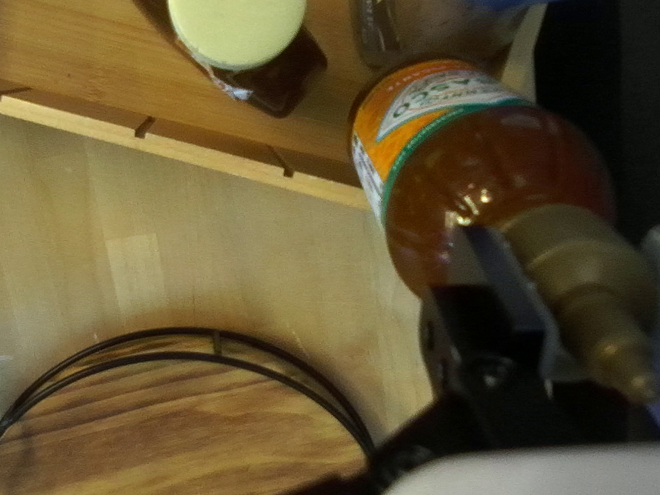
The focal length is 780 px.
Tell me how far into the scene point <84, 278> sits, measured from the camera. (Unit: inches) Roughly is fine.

16 in

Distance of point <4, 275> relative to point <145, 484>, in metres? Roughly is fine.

0.14 m

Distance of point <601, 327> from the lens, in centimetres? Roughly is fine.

14 cm

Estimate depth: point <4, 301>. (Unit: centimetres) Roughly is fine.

41 cm

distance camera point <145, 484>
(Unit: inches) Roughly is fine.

16 in

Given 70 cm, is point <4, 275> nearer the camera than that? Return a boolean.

True

